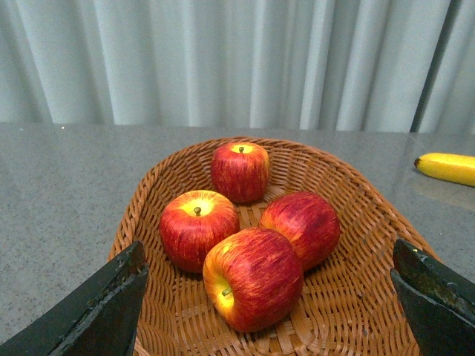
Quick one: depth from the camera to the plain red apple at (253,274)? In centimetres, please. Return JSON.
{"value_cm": 19.2}

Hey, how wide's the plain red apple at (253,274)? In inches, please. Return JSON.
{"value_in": 2.8}

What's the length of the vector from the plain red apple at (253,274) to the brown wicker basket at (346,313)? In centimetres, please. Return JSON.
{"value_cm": 9.9}

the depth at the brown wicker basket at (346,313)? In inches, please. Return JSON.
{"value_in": 9.3}

